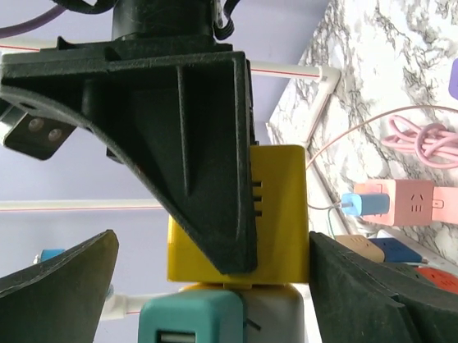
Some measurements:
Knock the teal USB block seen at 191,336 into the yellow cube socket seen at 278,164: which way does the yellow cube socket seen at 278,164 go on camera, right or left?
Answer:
right
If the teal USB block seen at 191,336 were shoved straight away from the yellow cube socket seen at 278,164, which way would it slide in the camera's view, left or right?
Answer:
left
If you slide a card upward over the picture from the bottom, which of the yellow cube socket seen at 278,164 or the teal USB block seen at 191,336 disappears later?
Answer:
the yellow cube socket
